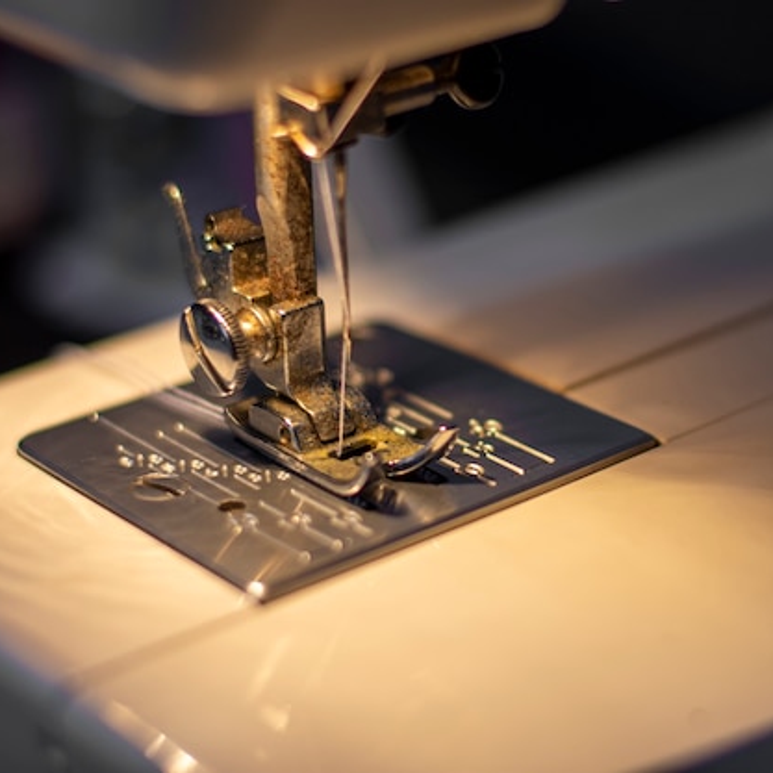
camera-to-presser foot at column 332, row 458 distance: 37.5 centimeters
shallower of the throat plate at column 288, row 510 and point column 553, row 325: the throat plate at column 288, row 510
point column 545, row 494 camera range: 37.7 centimeters
